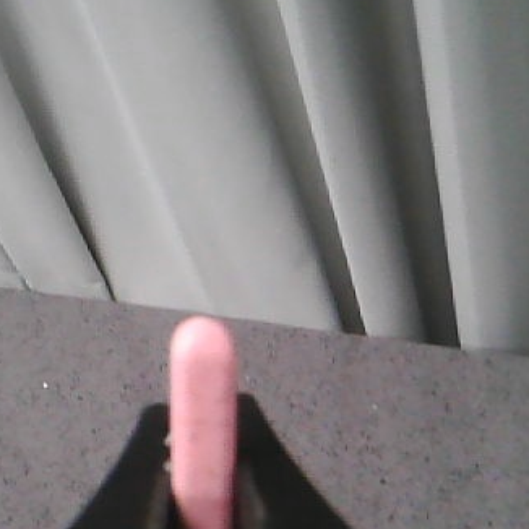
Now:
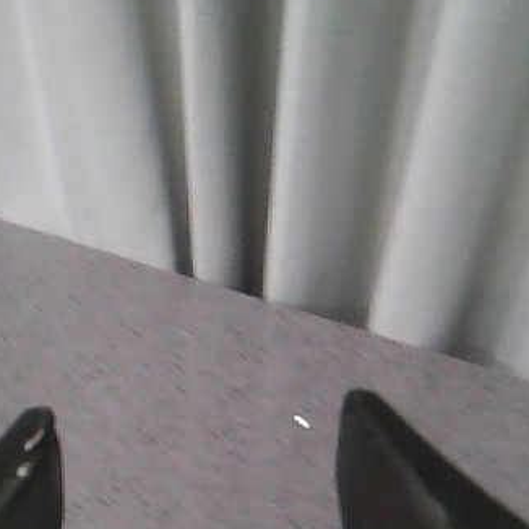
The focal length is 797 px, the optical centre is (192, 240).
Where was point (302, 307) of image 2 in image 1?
[516, 351]
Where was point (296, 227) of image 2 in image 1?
[489, 251]
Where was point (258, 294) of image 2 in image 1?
[453, 343]
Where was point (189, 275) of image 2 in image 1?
[358, 332]
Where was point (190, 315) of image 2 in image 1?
[373, 382]
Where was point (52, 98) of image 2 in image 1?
[166, 153]
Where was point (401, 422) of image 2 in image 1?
on the gripper
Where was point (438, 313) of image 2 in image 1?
out of view
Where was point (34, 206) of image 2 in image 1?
[166, 282]
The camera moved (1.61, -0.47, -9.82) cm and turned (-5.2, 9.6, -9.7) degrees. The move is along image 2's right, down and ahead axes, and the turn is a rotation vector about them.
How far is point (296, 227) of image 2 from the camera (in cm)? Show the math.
In image 1: (489, 251)
Lens distortion: small
With the camera's turn undone = (489, 251) rotated by (5.2, -9.6, 9.7) degrees = (345, 217)
Shift in x = 345 − 296 = 49 px
Pixels from centre = 345 − 192 = 153 px
Depth = (focal length × move right − pixels from centre × move ahead) / shift = (797 × 1.61 − 153 × (-9.82)) / 49 = (1283.17 − (-1502.46)) / 49 = 2785.63 / 49 = 56.8 cm
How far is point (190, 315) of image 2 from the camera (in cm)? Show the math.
In image 1: (373, 382)
Lens distortion: small
With the camera's turn undone = (373, 382) rotated by (5.2, -9.6, 9.7) degrees = (216, 323)
Shift in x = 216 − 190 = 26 px
Pixels from centre = 216 − 192 = 24 px
Depth = (focal length × move right − pixels from centre × move ahead) / shift = (797 × 1.61 − 24 × (-9.82)) / 26 = (1283.17 − (-235.68)) / 26 = 1518.85 / 26 = 58.4 cm
